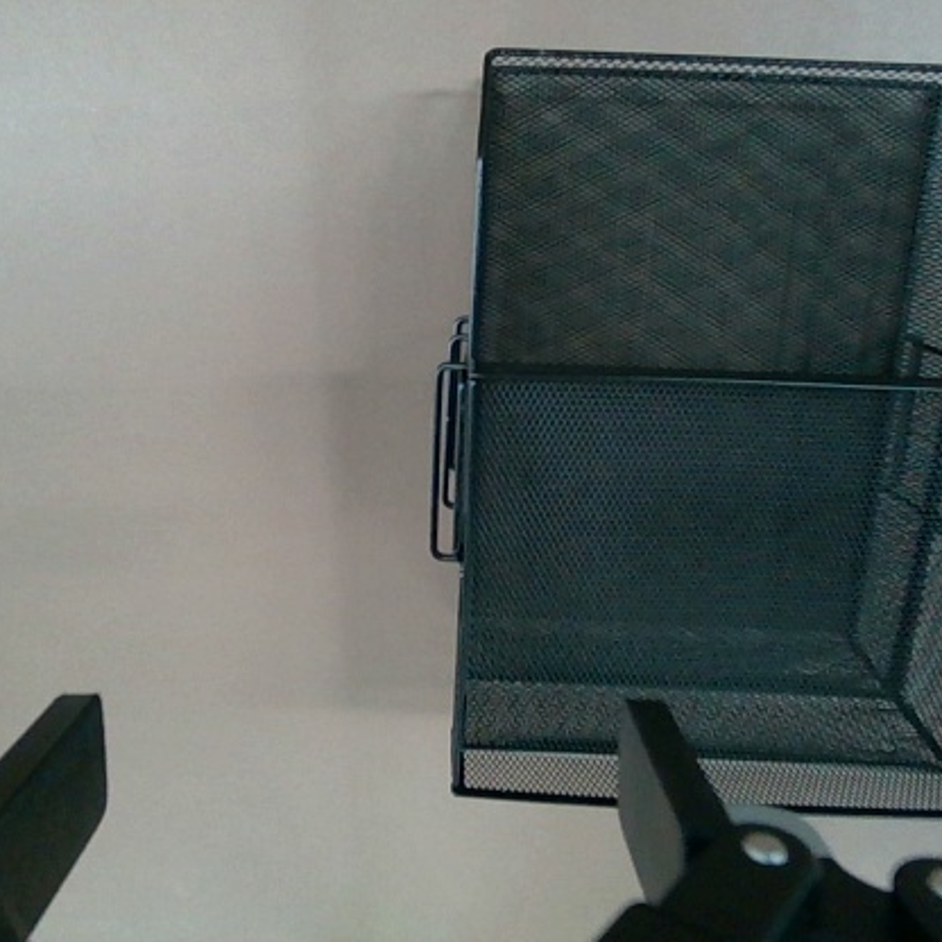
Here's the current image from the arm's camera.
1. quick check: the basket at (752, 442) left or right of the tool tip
Should be right.
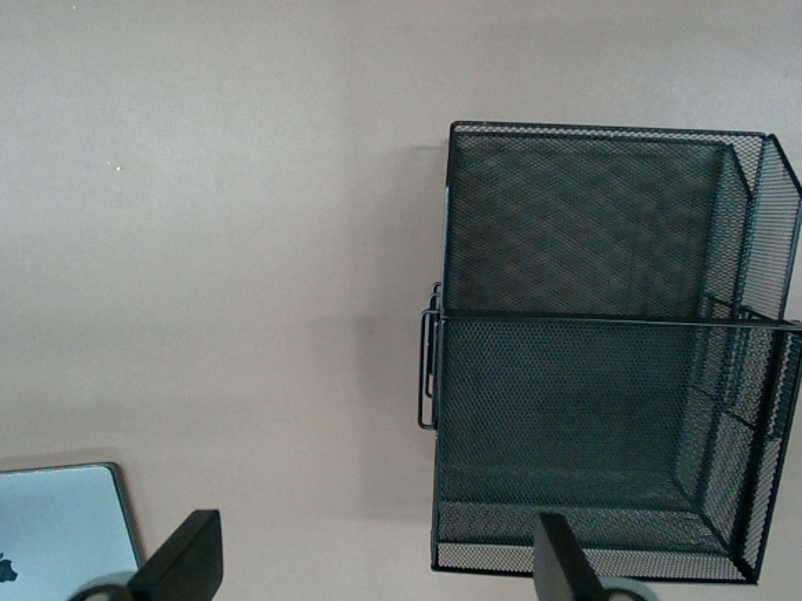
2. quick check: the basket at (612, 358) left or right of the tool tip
Should be right.
